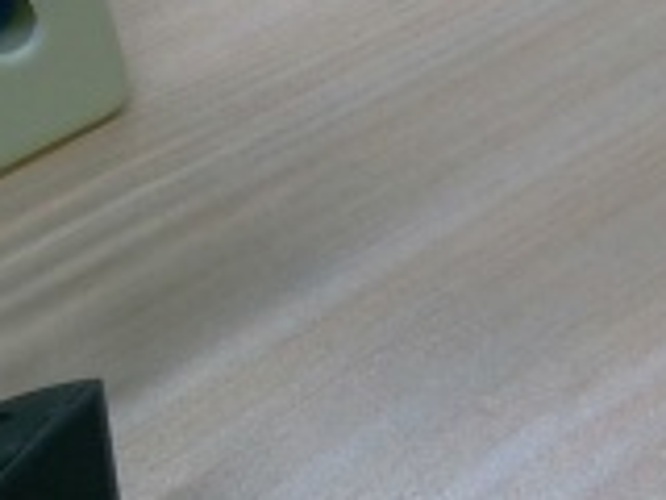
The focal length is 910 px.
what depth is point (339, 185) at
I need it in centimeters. 13.1
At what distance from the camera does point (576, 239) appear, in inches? 4.7
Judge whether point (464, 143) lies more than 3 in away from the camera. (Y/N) Y
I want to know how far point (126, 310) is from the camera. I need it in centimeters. 12.1
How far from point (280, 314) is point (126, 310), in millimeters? 20
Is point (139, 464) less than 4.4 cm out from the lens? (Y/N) N
